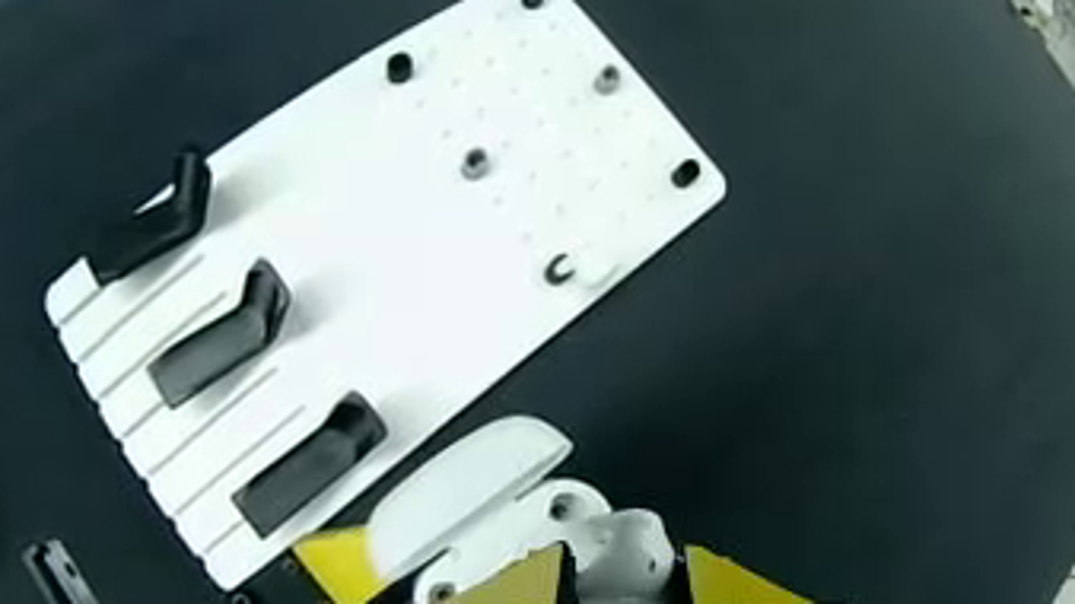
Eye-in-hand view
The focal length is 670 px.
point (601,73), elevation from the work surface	19mm
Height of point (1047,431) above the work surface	0mm
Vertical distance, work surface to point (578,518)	145mm
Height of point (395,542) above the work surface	152mm
